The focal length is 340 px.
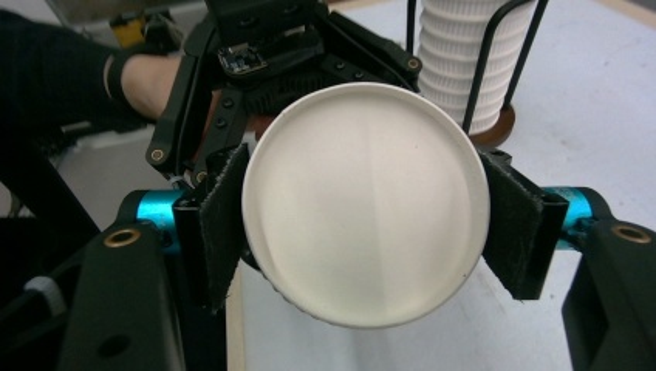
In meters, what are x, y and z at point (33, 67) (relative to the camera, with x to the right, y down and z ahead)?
(-0.224, -0.089, 0.253)

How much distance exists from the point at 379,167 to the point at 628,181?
28.5cm

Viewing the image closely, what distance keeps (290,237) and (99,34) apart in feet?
8.976

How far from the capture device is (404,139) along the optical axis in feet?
0.277

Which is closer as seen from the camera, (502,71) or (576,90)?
(502,71)

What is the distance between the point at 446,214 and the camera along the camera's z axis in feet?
0.274

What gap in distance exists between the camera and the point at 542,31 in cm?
42.3

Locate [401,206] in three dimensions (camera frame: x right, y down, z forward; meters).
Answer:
(0.018, 0.005, 0.083)

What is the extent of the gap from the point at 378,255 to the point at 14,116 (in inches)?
13.69

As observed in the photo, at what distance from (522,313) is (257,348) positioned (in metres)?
0.167

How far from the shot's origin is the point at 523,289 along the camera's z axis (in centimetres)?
7.9

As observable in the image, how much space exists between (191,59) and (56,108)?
0.637ft

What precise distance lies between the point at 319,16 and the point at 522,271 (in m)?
0.139

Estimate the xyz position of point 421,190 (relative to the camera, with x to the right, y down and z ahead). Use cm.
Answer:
(2.3, 0.2, 8.3)

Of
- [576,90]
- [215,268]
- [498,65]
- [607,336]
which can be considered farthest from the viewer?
[576,90]

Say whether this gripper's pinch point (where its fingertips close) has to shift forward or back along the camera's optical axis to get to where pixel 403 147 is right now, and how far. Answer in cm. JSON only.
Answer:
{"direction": "back", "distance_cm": 2.8}

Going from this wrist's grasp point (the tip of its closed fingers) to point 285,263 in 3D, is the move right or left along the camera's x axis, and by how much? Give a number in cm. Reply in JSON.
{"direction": "left", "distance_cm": 1.9}

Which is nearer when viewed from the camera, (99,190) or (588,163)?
(588,163)

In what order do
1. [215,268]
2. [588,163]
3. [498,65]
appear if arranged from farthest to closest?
[588,163]
[498,65]
[215,268]

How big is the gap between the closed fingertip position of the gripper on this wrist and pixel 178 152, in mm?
79

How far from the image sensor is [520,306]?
210mm

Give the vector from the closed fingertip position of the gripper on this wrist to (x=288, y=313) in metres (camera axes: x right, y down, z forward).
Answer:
(-0.035, 0.080, 0.113)

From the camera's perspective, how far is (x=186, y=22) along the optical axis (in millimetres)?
2237

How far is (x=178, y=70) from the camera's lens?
0.488ft

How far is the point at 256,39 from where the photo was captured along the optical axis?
0.147 m

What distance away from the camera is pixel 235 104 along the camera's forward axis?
14.9 centimetres
